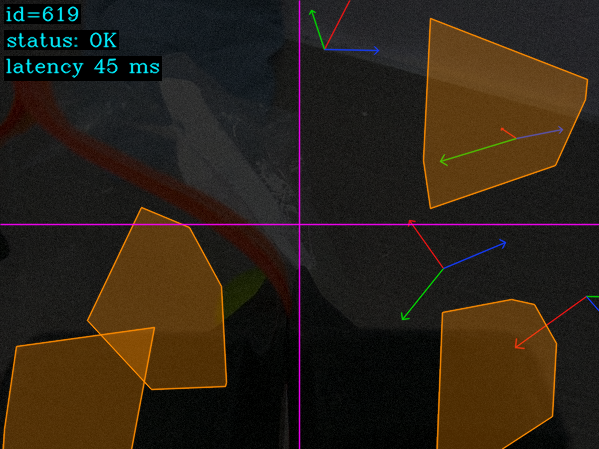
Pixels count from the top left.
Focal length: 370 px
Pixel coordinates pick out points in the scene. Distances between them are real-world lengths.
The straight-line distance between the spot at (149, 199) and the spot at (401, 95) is 0.381 meters.
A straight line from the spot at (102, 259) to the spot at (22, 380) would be 0.412 meters long.
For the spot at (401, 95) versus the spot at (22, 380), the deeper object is the spot at (401, 95).
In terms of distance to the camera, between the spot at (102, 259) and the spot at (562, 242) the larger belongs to the spot at (562, 242).
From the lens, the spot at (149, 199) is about 0.433 meters away.
